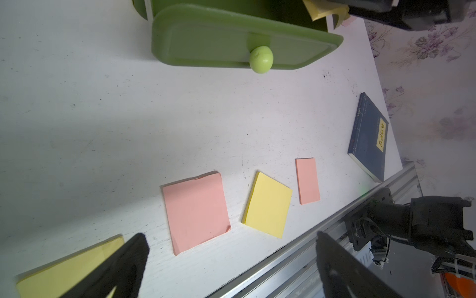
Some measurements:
In this image, the depth of the pink note at (195,204) is roughly 8.5 inches.
The true width of the pink note at (195,204) is 3.0 inches.
